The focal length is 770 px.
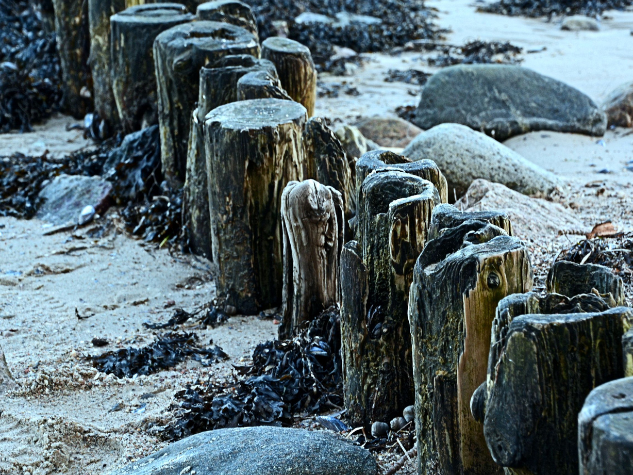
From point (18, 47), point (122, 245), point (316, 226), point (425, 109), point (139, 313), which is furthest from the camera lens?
point (18, 47)

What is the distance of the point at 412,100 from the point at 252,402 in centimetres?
572

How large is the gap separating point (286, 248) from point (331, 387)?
83 centimetres

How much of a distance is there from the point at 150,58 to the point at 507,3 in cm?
822

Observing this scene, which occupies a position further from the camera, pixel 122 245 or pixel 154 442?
pixel 122 245

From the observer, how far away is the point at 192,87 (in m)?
5.58

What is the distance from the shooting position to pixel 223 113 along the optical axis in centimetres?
450

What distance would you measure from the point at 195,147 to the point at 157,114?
176 cm

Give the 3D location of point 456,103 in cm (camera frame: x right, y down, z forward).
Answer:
(138, -132, 758)

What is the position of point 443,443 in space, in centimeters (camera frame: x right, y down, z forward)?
(42, 68, 256)

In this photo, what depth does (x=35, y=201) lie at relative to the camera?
6411 millimetres

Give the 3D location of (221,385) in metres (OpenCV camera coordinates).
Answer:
(-0.46, 0.71, 3.77)

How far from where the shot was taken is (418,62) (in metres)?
10.1

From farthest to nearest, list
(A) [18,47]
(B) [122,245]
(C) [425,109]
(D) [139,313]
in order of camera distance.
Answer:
(A) [18,47], (C) [425,109], (B) [122,245], (D) [139,313]

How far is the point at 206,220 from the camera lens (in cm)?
518

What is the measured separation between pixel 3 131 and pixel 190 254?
12.8ft

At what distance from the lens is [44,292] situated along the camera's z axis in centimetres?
501

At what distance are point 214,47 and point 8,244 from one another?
2128 millimetres

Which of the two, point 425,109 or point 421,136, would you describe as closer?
point 421,136

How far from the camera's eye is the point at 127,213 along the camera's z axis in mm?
6013

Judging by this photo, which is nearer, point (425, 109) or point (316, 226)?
point (316, 226)

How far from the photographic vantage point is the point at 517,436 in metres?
1.93

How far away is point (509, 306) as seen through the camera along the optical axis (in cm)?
210
